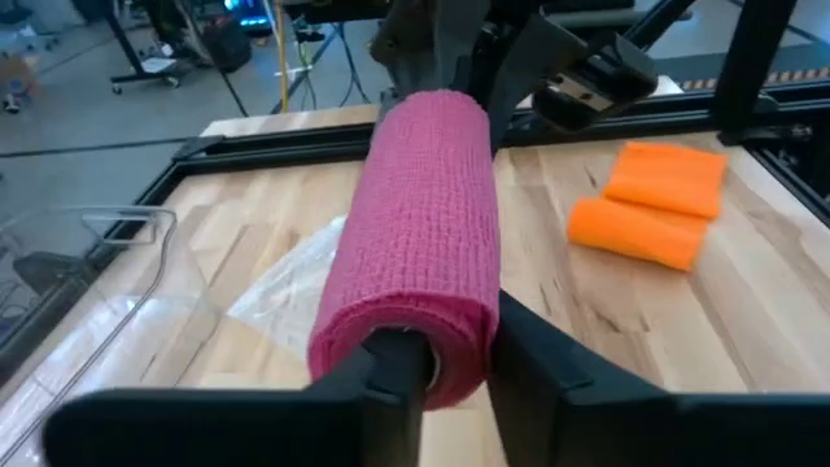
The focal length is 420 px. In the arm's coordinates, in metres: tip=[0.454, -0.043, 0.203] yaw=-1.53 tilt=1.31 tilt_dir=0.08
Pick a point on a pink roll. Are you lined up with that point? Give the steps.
Pink roll: at (413, 276)
Spot straight below the gripper: (457, 310)
Offset right in the picture ≈ -0.008 m
Offset up in the picture ≈ -0.016 m (measured parallel to the ground, though from here the point appears above the landing spot)
Picture right, in the arm's axes = (cos(yaw), sin(yaw)) = (cos(-1.53), sin(-1.53)) = (0.041, -0.999)
Picture up, in the arm's axes = (-sin(yaw), cos(yaw)) = (0.999, 0.041)
Move = offset right * picture right + offset up * picture up = -0.008 * (0.041, -0.999) + (-0.016) * (0.999, 0.041) = (-0.016, 0.007) m
Goal = tip + move = (0.454, -0.043) + (-0.016, 0.007) = (0.438, -0.036) m
Distance to move = sqrt((-0.016)^2 + 0.007^2) = 0.017 m
Lined up (within 0.02 m)? 0.017 < 0.02, so yes
